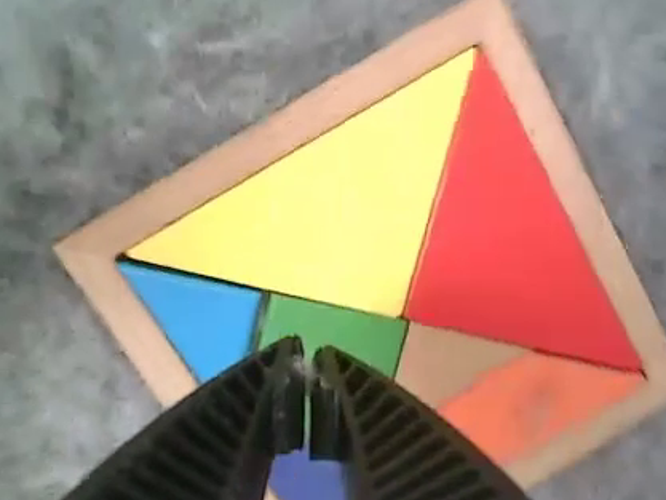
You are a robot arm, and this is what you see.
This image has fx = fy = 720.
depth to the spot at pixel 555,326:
7.6 in
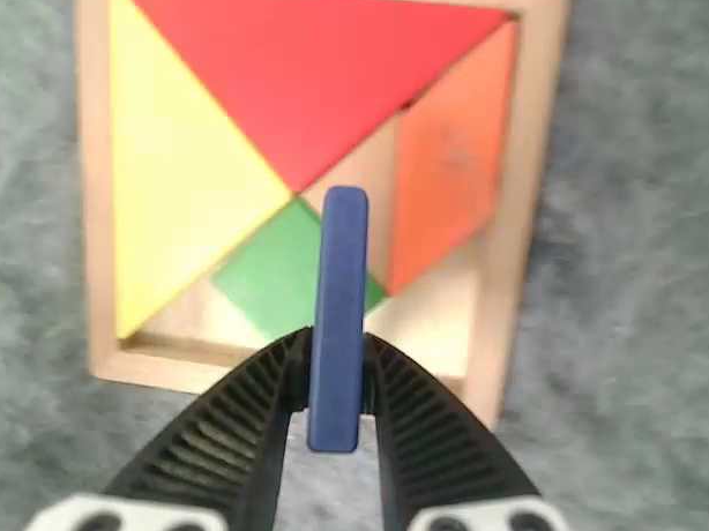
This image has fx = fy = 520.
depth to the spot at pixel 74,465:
7.3 in
